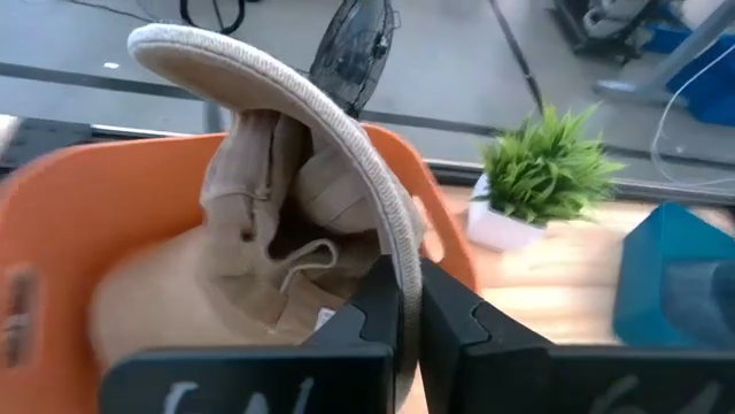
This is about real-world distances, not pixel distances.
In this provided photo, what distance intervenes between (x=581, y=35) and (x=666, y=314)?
2823mm

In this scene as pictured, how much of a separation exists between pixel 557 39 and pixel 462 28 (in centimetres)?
79.6

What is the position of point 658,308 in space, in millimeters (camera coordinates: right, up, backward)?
(280, -95, -357)

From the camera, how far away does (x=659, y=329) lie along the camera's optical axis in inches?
14.15

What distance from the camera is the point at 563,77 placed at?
240.8cm

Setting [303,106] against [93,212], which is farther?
[93,212]

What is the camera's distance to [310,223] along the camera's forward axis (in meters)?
0.135

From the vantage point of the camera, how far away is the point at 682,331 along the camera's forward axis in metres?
0.377

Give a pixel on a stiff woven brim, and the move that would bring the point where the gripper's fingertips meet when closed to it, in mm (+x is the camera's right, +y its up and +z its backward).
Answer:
[365, 147], offset (-11, 33, 26)

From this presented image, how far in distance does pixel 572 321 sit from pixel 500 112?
182.7 cm

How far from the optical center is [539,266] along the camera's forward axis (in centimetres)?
43.5

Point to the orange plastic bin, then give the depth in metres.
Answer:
(69, 230), 0.241 metres

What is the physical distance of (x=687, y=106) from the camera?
8.228 ft

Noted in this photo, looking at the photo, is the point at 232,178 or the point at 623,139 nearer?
the point at 232,178

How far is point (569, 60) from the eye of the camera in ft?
8.374

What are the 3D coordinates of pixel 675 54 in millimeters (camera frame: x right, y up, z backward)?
(1854, 946, -2235)

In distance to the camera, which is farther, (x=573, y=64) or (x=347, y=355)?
(x=573, y=64)

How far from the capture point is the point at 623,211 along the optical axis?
52.4cm

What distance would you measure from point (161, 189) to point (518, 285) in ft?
1.191
